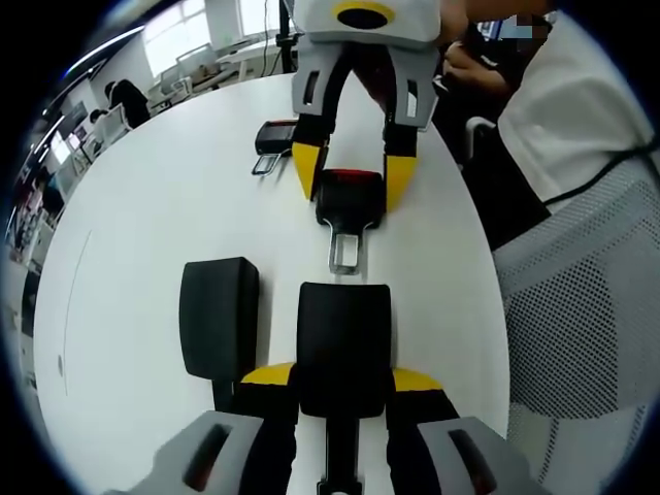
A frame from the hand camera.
Q: Depth-wise, pixel [276, 273] or pixel [209, 121]: which comes first?
A: pixel [276, 273]
Q: Is pixel [494, 340] at less than 300mm from the camera? (Y/N)
A: Y
Q: How far away from the viewer does pixel [505, 296] sit? I need it in mm. Digits only.
A: 141
Q: Need depth of pixel [368, 106] from the camera. I need it in mm. Digits only.
A: 257
Q: How far away from the viewer does pixel [370, 258] sit? I need it in mm. Digits only.
A: 153
Q: What is the distance between pixel [209, 121] and pixel [276, 273], measured point to point? I need it in mm. Digits only.
A: 317
Q: Tell me how far into the scene pixel [234, 207] sits, measured from the camera. I need it in mm. Digits only.
A: 172
